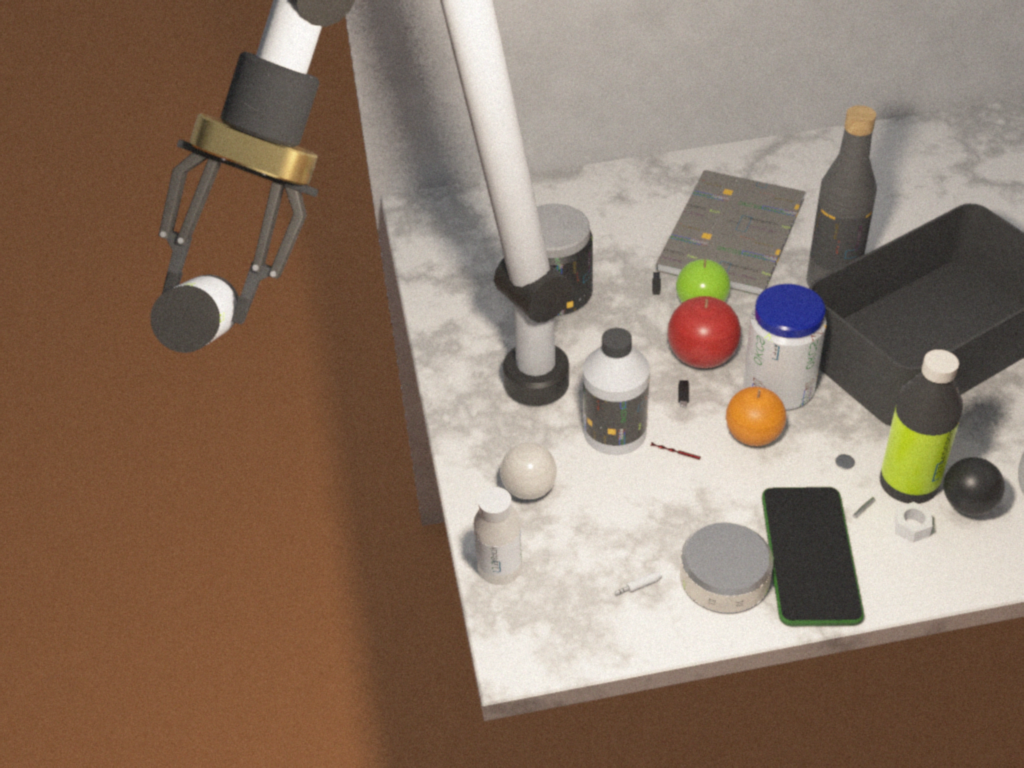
What's the range from the camera to the ball at pixel (528, 470)?
roughly 1.30m
Estimate the true distance between the ball at pixel (528, 470) and the bin at pixel (926, 307).
roughly 0.52m
Say the depth of the can at pixel (726, 567).
roughly 1.23m
What is the depth value of the bin at pixel (926, 307)?
roughly 1.50m
Assess if pixel (491, 9) is at a larger distance from the camera than pixel (843, 349).
no
